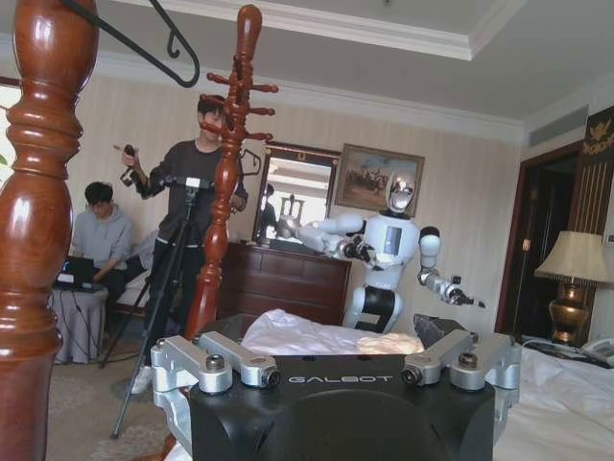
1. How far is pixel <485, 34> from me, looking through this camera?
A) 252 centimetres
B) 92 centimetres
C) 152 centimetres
A
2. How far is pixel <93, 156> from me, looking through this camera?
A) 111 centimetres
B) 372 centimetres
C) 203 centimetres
B
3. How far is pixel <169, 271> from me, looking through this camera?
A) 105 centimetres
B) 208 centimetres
B
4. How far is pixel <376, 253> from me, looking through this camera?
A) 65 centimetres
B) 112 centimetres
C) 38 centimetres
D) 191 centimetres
D
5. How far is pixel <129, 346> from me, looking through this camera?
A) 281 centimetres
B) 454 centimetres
A
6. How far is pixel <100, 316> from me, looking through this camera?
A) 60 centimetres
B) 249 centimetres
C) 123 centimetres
B
